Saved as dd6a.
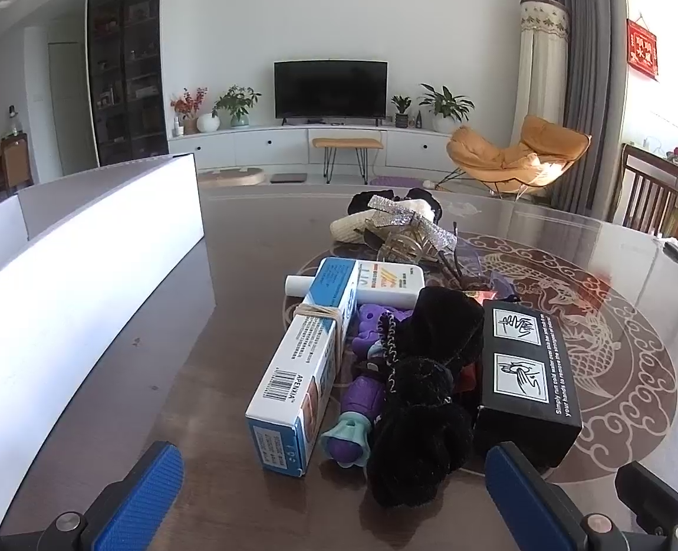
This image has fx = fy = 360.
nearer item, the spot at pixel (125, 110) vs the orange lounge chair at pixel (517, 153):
the orange lounge chair at pixel (517, 153)
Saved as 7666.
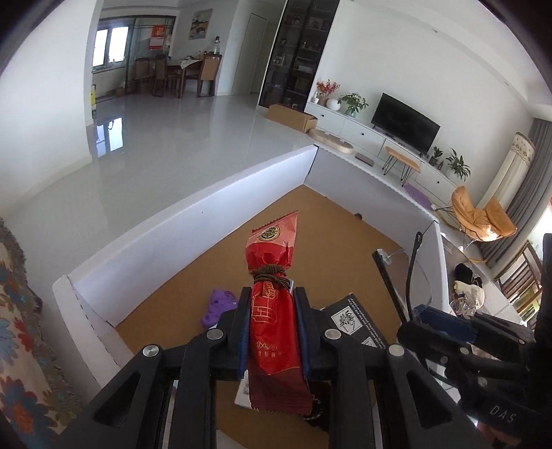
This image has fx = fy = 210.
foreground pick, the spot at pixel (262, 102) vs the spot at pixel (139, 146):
the spot at pixel (139, 146)
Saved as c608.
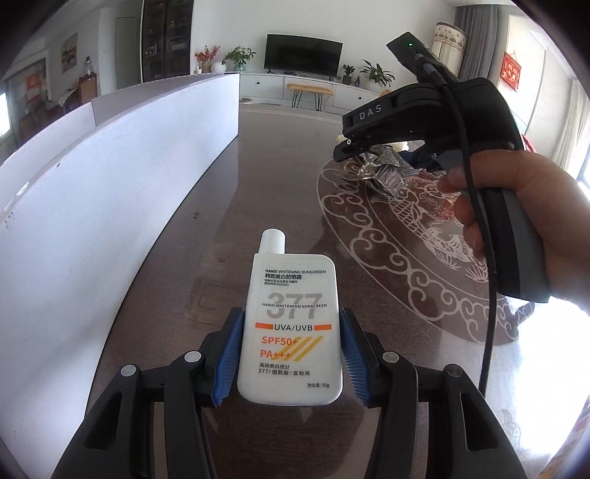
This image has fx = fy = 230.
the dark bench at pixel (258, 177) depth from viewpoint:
22 centimeters
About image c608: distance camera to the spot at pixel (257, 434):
9 centimeters
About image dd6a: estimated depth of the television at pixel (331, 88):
260 centimeters
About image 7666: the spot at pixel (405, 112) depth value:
194 centimeters
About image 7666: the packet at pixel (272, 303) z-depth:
10 centimeters
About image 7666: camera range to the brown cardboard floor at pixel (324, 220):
38 centimeters
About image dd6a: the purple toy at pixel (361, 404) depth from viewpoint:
16 centimeters
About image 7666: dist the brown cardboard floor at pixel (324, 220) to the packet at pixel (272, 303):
30 centimeters
